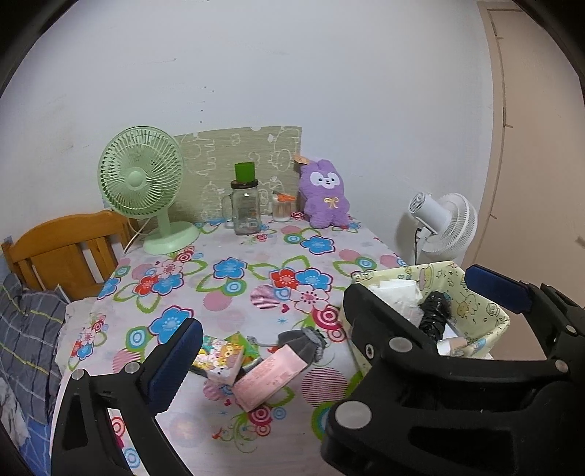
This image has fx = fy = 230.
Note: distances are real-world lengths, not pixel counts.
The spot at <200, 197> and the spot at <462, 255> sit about 139.3 cm from each other.
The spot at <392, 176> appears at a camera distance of 77.8 cm.
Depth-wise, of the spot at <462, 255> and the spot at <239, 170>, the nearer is the spot at <239, 170>.
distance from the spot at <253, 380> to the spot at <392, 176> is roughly 82.7 cm
